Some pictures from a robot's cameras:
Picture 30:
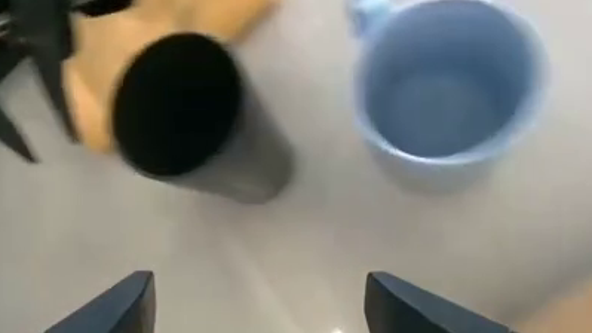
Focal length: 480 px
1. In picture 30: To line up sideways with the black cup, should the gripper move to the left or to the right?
left
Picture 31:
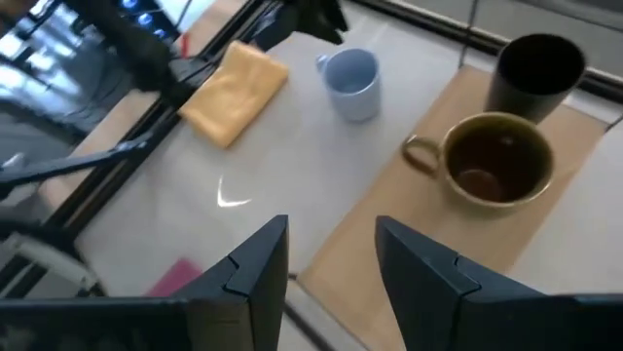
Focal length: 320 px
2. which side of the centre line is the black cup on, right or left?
right
